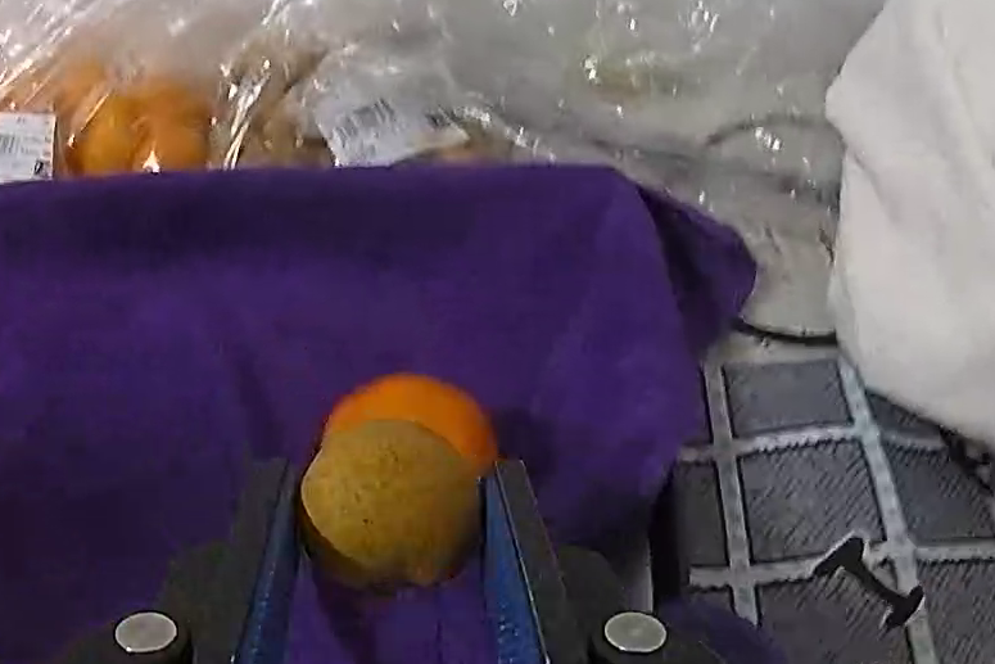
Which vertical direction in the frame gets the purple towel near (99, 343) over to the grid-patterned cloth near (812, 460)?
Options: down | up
down
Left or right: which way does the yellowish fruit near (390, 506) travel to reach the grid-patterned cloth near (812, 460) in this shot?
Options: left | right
right
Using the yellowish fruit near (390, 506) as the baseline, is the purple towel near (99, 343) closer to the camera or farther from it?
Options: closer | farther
farther
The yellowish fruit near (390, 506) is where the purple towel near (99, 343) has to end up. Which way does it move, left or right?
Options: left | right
right
